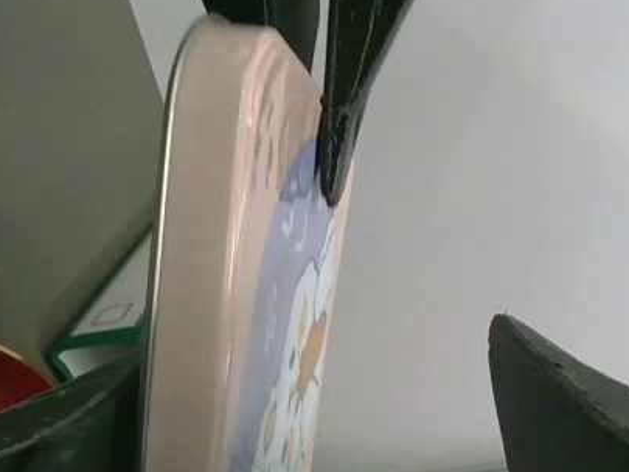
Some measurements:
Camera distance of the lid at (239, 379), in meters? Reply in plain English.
It's roughly 0.10 m from the lens.

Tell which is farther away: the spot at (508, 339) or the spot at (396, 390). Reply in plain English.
Farther: the spot at (396, 390)

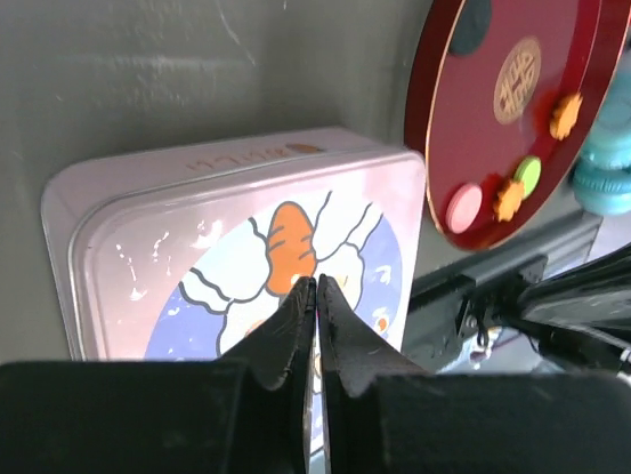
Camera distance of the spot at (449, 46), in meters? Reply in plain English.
It's roughly 0.28 m from the lens.

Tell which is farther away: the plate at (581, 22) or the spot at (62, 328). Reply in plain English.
Farther: the plate at (581, 22)

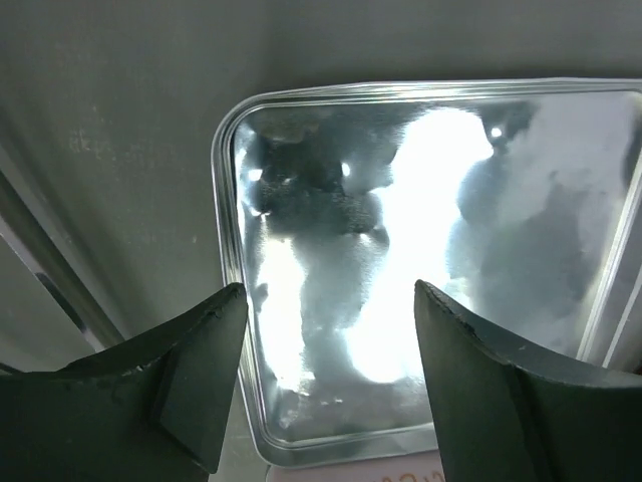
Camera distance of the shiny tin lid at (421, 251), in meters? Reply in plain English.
It's roughly 0.17 m from the lens.

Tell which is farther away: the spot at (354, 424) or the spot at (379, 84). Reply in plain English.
Farther: the spot at (354, 424)

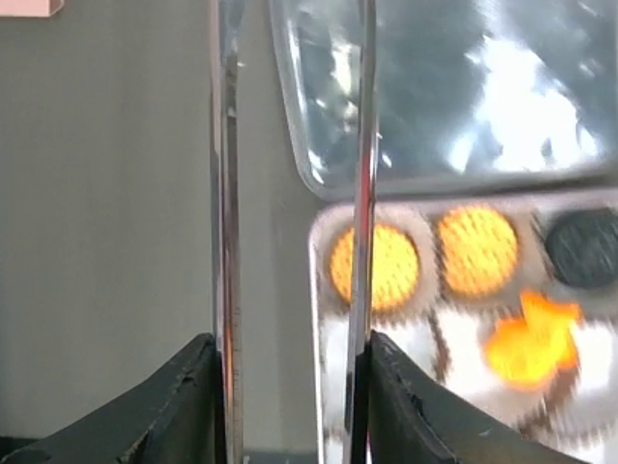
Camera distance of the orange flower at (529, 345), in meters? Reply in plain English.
It's roughly 0.30 m from the lens.

